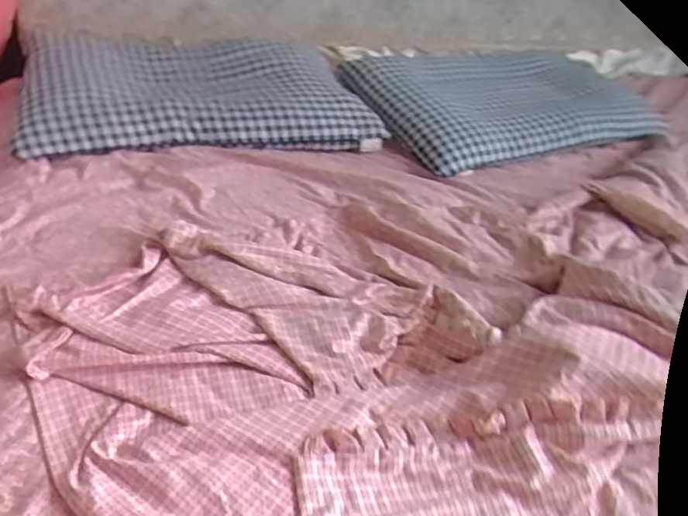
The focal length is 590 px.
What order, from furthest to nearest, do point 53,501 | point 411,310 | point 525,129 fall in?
1. point 525,129
2. point 411,310
3. point 53,501

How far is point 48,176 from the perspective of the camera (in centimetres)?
97.6

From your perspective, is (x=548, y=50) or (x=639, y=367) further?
(x=548, y=50)

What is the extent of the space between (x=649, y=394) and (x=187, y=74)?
1136 mm

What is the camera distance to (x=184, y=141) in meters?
1.15

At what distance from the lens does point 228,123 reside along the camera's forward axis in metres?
1.17

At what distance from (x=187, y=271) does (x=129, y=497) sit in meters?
0.34

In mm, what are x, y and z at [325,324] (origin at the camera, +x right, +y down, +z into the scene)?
(-24, 83, 737)

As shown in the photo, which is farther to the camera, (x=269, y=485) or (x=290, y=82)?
(x=290, y=82)

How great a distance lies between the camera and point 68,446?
57.4 cm

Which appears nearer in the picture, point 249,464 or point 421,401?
point 249,464

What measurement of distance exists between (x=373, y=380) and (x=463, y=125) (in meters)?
0.74

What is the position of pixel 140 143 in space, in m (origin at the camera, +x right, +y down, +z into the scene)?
(-0.381, -0.214, 1.102)

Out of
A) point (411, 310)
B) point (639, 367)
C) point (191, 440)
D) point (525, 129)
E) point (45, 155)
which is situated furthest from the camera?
point (525, 129)

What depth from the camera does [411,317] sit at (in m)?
0.77

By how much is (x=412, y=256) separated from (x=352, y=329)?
0.728 feet

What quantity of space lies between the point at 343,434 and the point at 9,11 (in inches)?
49.22

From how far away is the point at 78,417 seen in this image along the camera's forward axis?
60.3 centimetres

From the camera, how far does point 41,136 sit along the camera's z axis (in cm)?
102.2

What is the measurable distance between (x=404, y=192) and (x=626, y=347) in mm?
506

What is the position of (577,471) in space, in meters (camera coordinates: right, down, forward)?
(0.234, 0.214, 0.589)

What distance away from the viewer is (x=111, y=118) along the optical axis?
1.08 meters

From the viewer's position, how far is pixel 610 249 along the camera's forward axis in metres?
0.96
